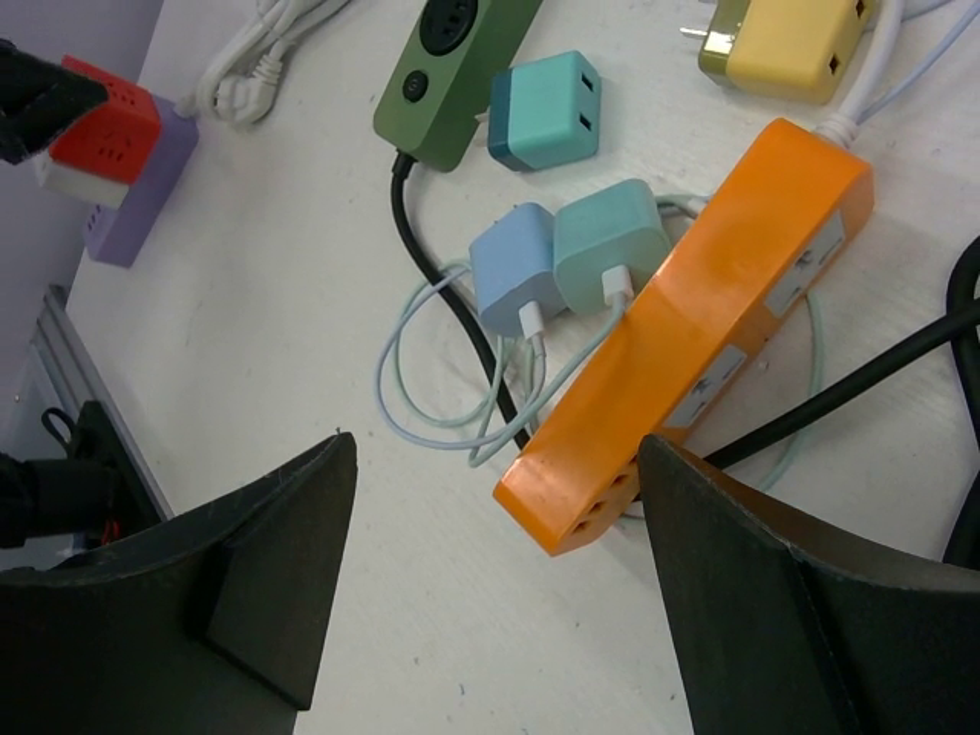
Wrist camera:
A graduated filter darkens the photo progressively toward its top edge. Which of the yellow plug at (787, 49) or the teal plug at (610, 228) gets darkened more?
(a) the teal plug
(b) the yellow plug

(b)

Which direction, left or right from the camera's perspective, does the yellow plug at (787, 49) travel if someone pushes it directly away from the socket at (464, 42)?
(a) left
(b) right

(b)

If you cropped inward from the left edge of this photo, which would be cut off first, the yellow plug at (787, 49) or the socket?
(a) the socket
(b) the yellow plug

(a)

